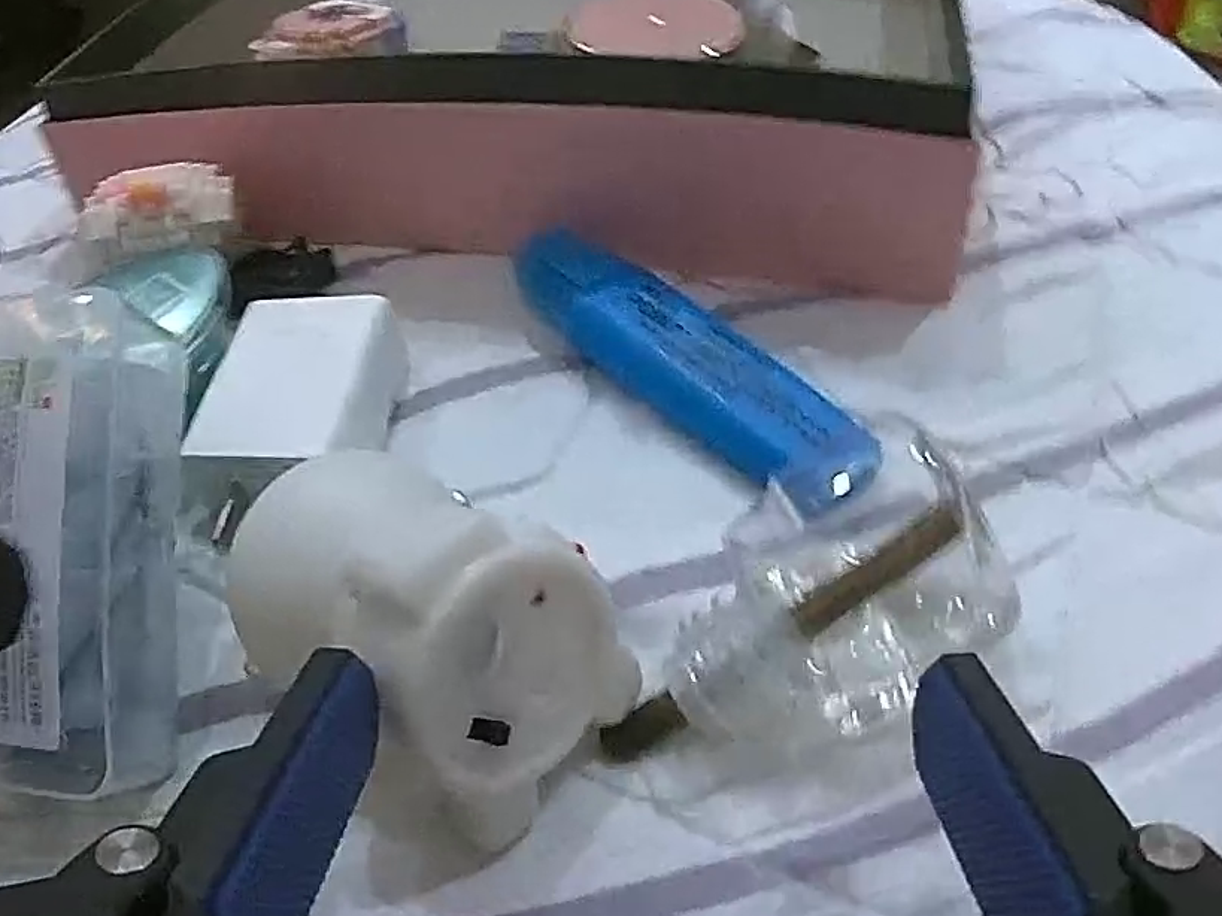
(1) At which pixel can you see a pink compact, and how far away, in inches?
Solution: (654,23), 8 inches
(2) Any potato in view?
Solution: no
(3) Distance of the white block from the lens? [inches] A rough figure will do.
Solution: Around 7 inches.
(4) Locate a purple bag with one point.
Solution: No purple bag in view, so I can't say.
(5) Could you tell me the width of the blue tube? [inches] A rough figure will do.
Solution: My estimate is 1 inch.
